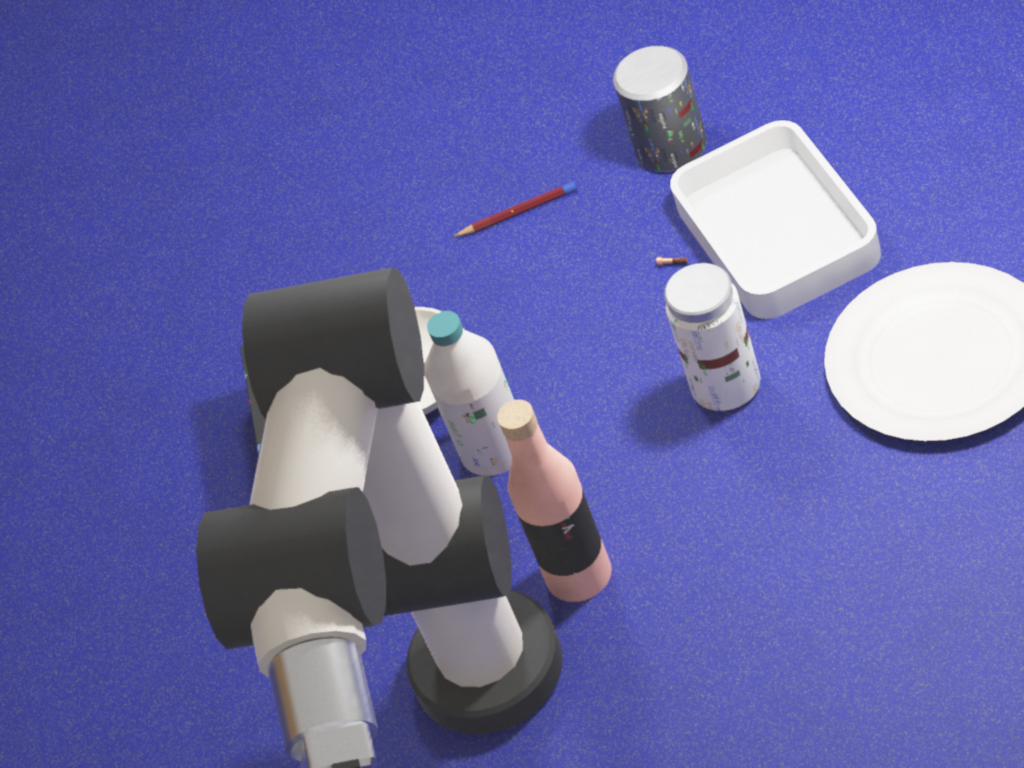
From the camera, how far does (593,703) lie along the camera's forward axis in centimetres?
220.1

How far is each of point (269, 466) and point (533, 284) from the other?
0.72m

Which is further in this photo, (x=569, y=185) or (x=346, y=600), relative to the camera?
(x=569, y=185)

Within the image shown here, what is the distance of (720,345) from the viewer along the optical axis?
229.3 centimetres

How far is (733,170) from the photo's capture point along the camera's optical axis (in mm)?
2549

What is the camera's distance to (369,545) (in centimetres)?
185.4

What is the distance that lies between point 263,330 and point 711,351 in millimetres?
558

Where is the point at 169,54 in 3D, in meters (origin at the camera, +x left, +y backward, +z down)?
(0.384, -2.889, -0.370)

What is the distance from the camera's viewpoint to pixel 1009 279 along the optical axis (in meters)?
2.36

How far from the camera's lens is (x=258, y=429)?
239.9 cm

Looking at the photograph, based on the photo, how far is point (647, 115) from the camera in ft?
8.25

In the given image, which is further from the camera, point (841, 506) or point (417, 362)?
point (841, 506)

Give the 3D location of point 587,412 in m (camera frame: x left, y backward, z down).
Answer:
(-0.071, -2.407, 0.027)

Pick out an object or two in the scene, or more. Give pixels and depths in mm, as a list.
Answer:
- tray (776,219): 2497 mm
- can (660,108): 2507 mm

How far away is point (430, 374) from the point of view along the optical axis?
90.72 inches

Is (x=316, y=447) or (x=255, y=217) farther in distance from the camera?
(x=255, y=217)

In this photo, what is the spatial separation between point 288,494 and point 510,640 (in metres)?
0.41

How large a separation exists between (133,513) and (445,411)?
13.70 inches
